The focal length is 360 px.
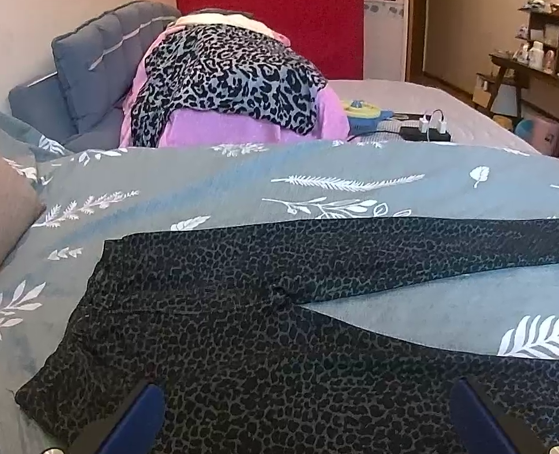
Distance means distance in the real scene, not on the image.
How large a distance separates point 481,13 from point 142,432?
4.933m

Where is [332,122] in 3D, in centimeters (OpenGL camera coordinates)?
(17.0, 35.4, -114.7)

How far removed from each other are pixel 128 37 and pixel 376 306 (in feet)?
5.717

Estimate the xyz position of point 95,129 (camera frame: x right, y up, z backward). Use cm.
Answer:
(-73.4, 41.1, -125.7)

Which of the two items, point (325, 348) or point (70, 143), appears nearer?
point (325, 348)

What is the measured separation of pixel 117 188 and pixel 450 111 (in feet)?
6.210

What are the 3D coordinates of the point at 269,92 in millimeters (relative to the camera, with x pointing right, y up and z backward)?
(-37, 436, -1091)

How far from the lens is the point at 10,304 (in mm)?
426

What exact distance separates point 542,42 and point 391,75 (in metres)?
1.753

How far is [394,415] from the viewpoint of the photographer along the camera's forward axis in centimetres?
28.2

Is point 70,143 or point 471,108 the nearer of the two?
point 70,143

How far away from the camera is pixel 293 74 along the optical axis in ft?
3.614

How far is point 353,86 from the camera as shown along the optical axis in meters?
2.416

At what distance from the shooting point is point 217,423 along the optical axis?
0.284 meters

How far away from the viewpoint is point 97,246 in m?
0.544

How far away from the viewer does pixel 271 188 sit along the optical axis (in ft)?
2.286

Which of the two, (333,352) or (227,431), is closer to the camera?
(227,431)

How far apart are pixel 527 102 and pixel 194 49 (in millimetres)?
3183

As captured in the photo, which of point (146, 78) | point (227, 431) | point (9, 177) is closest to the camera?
point (227, 431)

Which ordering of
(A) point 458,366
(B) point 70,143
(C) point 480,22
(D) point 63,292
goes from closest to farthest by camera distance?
(A) point 458,366
(D) point 63,292
(B) point 70,143
(C) point 480,22

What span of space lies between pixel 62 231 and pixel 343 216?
513mm

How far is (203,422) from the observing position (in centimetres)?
28.5

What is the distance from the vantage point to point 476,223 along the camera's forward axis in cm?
56.4
